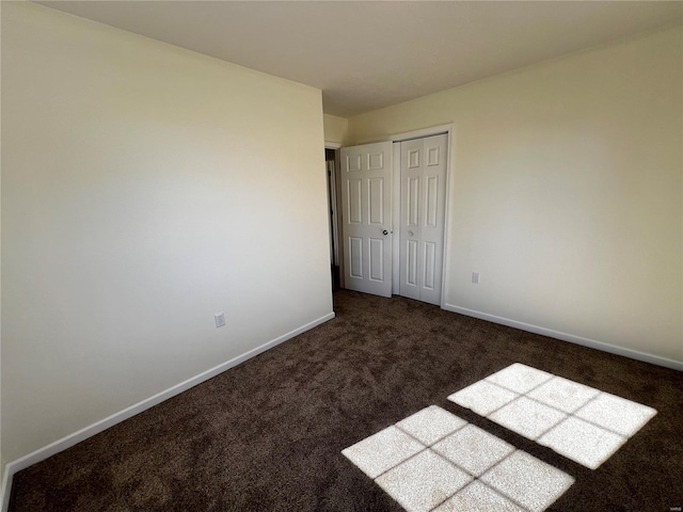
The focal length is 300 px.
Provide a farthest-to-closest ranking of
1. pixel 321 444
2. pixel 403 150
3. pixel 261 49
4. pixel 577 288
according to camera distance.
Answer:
1. pixel 403 150
2. pixel 577 288
3. pixel 261 49
4. pixel 321 444

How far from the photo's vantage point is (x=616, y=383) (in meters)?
2.07

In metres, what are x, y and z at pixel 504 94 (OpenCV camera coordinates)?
(1.47, -1.46, 2.66)

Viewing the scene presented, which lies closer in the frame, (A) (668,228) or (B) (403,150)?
(A) (668,228)

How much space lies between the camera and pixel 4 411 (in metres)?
1.53

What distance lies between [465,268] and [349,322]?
1.40 metres

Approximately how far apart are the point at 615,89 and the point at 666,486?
2.46m

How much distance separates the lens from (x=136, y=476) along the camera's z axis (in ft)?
5.03

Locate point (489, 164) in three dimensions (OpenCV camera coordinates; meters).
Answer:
(1.43, -0.88, 2.86)

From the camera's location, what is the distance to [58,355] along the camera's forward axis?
167cm

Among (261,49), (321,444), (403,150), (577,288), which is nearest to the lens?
(321,444)

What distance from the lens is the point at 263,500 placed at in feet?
4.50

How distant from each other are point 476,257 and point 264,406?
2.45 m

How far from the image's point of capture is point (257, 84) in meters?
2.38

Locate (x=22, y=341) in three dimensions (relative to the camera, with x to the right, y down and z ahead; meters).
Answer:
(-1.68, 0.45, 1.56)

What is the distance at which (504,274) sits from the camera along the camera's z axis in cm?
294

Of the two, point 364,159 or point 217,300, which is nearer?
point 217,300

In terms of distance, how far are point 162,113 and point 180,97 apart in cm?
18

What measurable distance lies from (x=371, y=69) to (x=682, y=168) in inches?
90.0

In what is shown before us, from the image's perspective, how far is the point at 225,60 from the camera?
85.0 inches

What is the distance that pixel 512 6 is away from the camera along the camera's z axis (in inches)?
64.7

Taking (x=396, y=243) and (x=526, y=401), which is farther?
(x=396, y=243)

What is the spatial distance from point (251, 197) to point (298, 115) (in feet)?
3.00
